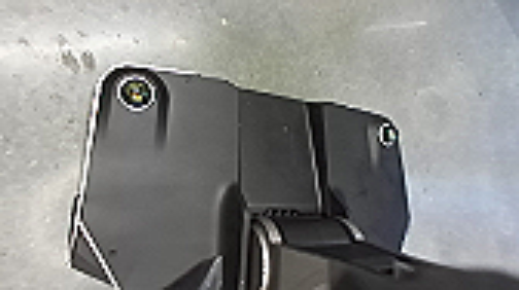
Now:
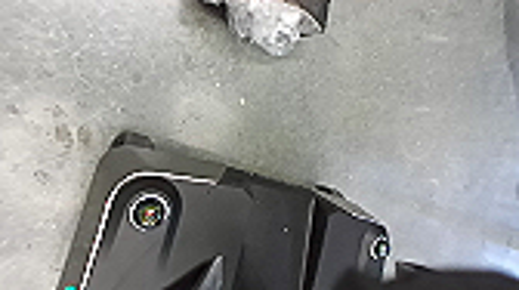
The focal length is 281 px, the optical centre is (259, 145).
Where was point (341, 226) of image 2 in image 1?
[338, 116]
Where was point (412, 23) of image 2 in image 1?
out of view
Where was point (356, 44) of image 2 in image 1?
out of view
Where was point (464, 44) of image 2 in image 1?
out of view
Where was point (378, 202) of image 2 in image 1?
hidden
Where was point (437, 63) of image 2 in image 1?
out of view
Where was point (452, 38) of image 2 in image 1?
out of view
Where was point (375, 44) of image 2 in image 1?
out of view
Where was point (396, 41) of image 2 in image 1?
out of view
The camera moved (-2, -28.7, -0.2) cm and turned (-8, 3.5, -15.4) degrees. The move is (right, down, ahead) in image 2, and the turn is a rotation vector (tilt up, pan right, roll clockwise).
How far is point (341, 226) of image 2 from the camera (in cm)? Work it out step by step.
Same point in image 1: (338, 116)
Lens distortion: small
Corrected for the turn = (338, 116) rotated by (8, -3.5, 15.4) degrees = (331, 97)
Shift in y = 97 - 226 = -129 px
Pixels from centre = 97 - 145 = -48 px
Depth = (focal length * move down - pixels from centre * move ahead) / shift = (281 * (-28.7) - (-48) * (-0.2)) / (-129) = (-8064.7 - 9.6) / (-129) = -8074.3 / (-129) = 62.6 cm
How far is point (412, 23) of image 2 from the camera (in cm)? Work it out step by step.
Same point in image 1: out of view, so can't triangulate
Estimated depth ~ 104.9 cm
